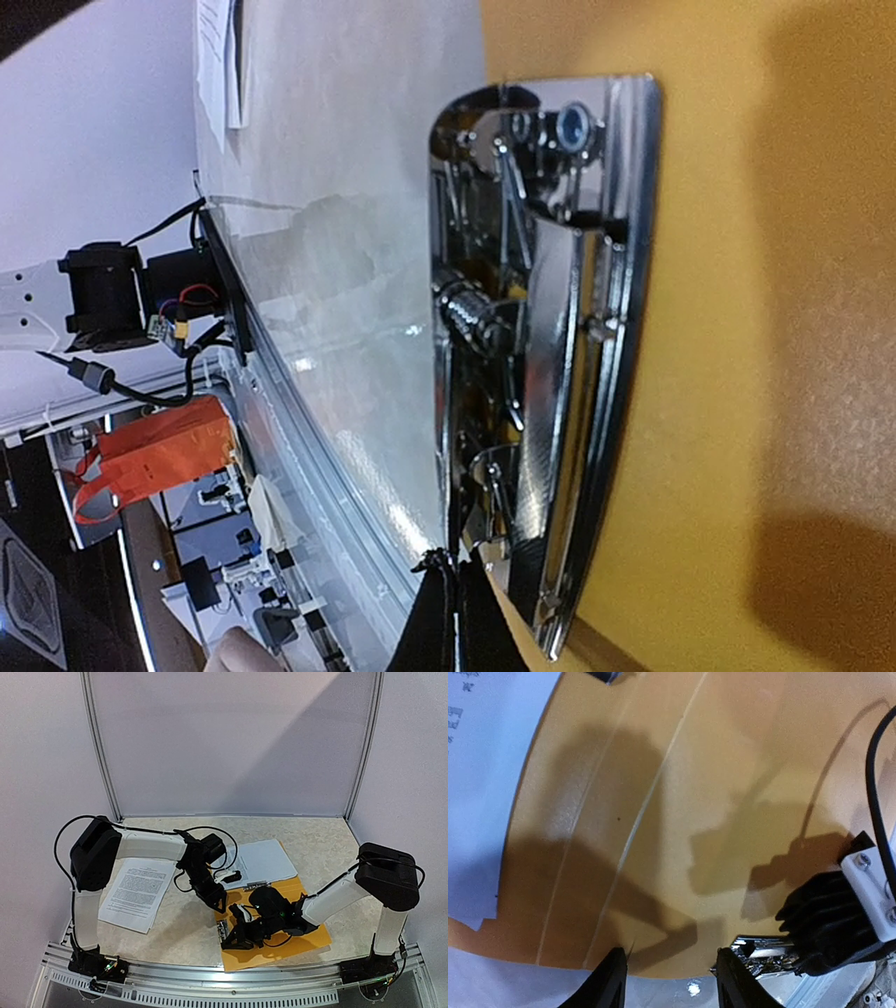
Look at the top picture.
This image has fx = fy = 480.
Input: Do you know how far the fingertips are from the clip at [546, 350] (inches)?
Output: Looks like 2.4 in.
